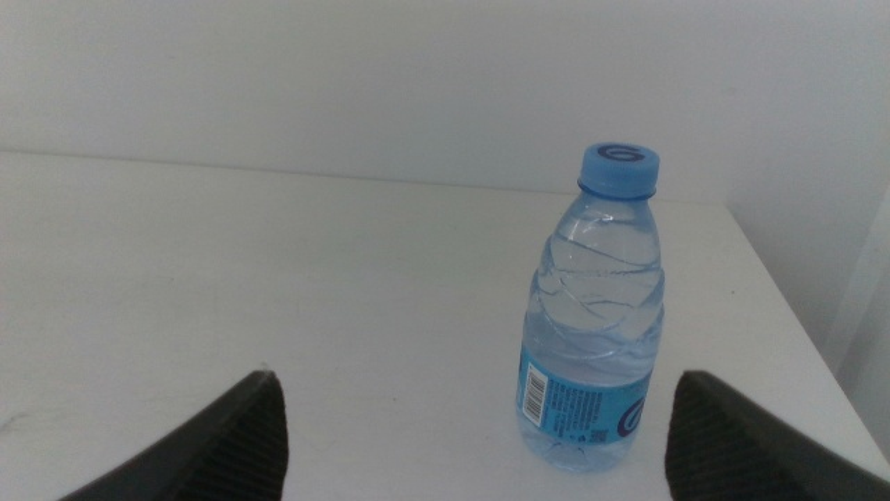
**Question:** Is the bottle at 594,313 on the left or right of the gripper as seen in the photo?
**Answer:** To reach the bottle at 594,313, the hand has to go right.

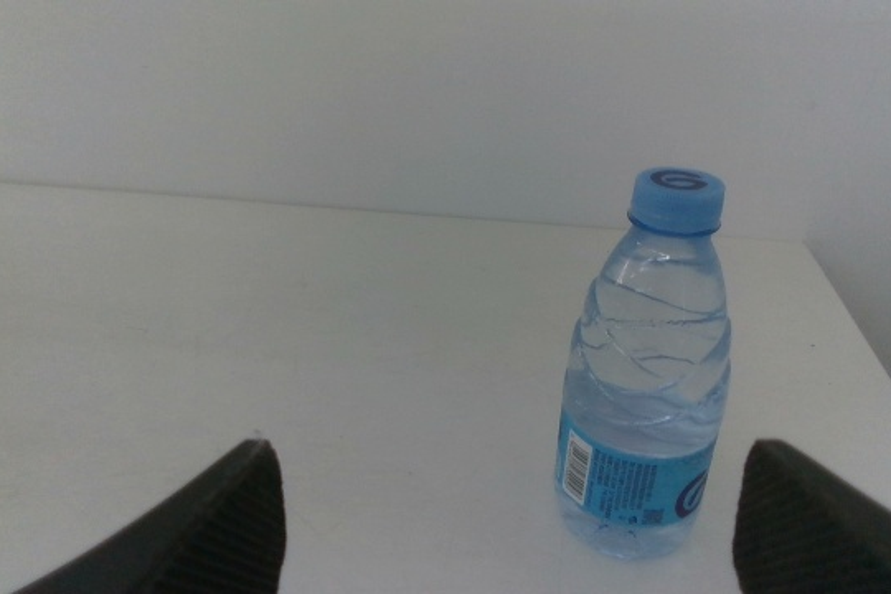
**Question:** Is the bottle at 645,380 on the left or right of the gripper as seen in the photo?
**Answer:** To reach the bottle at 645,380, the hand has to go right.

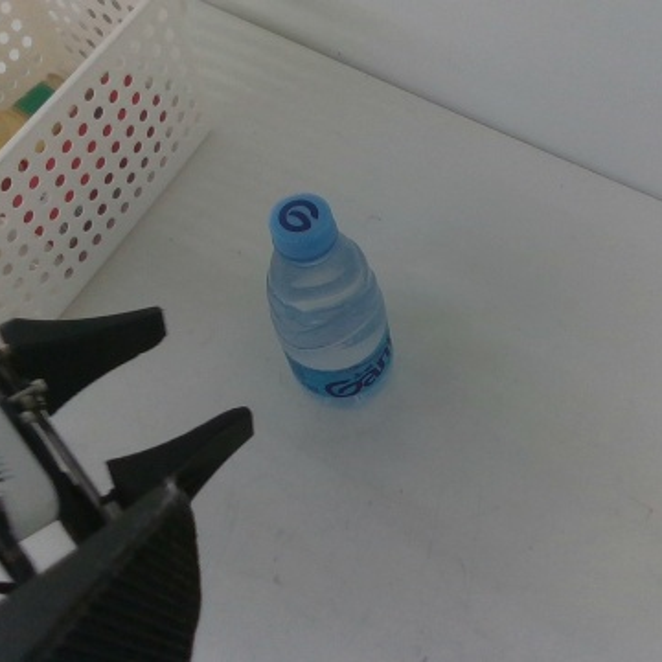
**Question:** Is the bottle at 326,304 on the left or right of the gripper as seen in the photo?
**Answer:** To reach the bottle at 326,304, the hand has to go left.

